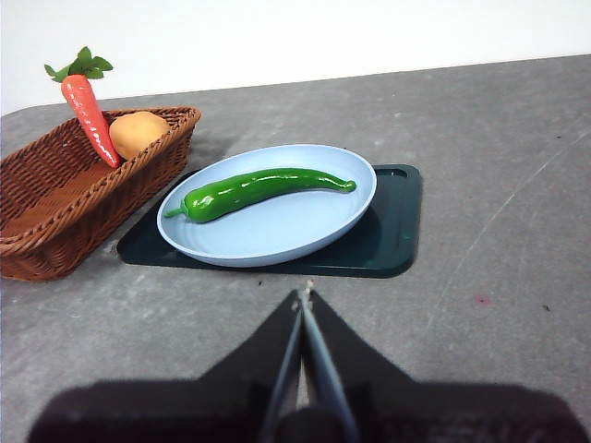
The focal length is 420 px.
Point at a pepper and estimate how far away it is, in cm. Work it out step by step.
Location: (226, 196)
Opposite edges: (180, 207), (332, 175)
Size in the image = √((332 − 180)² + (207 − 175)²) = 155 px
Real size ≈ 14.5 cm
Distance = focal length × real size ÷ size in the image = 420 × 14.5 ÷ 155 = 39.3 cm
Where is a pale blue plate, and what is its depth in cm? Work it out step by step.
Location: (280, 230)
Opposite edges: (160, 233), (376, 179)
Size in the image = √((376 − 160)² + (233 − 179)²) = 223 px
Real size ≈ 19.1 cm
Distance = focal length × real size ÷ size in the image = 420 × 19.1 ÷ 223 = 36.0 cm
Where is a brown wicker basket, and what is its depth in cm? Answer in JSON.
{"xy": [87, 208], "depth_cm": 34.6}
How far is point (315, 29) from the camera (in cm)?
69.0
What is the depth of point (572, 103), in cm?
49.0
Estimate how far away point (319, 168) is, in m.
0.432
